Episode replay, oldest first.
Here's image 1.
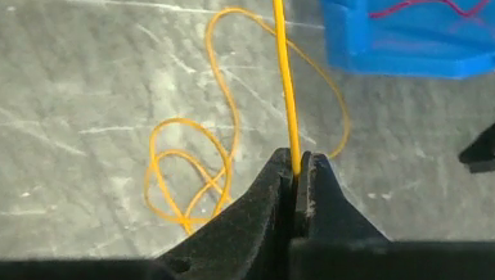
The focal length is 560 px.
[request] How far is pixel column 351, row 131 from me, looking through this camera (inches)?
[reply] About 16.3 inches.
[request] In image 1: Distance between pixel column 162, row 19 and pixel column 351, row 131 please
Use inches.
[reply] Close to 6.4 inches.
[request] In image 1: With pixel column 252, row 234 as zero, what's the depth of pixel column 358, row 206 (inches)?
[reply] Around 13.8 inches deeper.
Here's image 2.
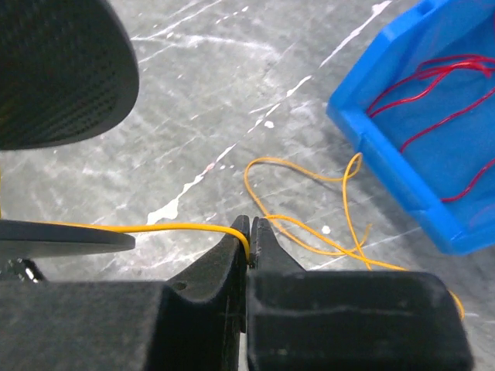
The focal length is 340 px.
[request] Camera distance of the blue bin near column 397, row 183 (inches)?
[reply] 9.9 inches, roughly.
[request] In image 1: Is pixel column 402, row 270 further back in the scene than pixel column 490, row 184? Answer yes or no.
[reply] No.
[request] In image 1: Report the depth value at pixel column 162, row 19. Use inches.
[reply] The camera is 13.4 inches from pixel column 162, row 19.
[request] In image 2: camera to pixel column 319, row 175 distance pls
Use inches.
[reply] 12.1 inches, roughly.
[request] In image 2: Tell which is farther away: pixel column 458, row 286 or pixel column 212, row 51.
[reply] Pixel column 212, row 51, by depth.
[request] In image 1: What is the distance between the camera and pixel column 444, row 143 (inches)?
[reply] Estimated at 17.9 inches.
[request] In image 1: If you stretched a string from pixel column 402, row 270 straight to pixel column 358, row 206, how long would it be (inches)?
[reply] About 16.4 inches, straight-line.
